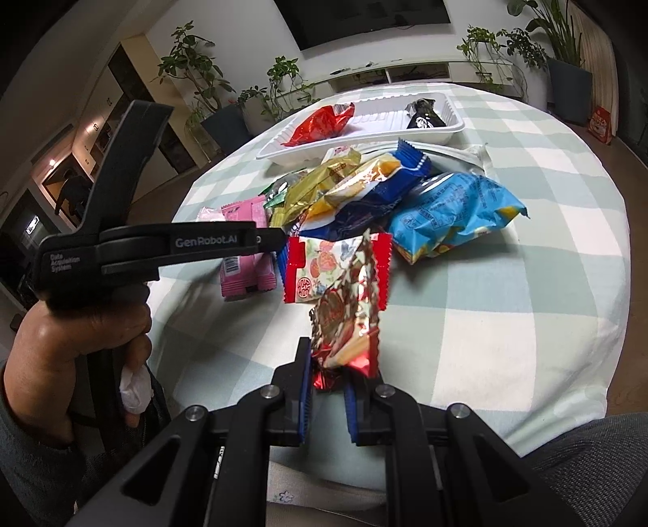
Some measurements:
The depth of the spot at pixel column 221, row 106 is 1956 millimeters.
In terms of distance to the camera, between the spot at pixel column 523, row 386 and the spot at pixel column 246, row 258 the larger belongs to the spot at pixel column 246, row 258.
The difference in camera distance, the spot at pixel column 308, row 104 minus the spot at pixel column 290, row 459, is 1655 millimeters.
The estimated distance from the spot at pixel column 329, row 476 to the spot at pixel column 308, row 104 is 2324 millimeters.
The nearer to the camera, of the spot at pixel column 329, row 476 and the spot at pixel column 401, row 344, is the spot at pixel column 329, row 476.
The real-world distance between the spot at pixel column 401, row 344 and the spot at pixel column 246, row 258 is approximately 127 millimeters.
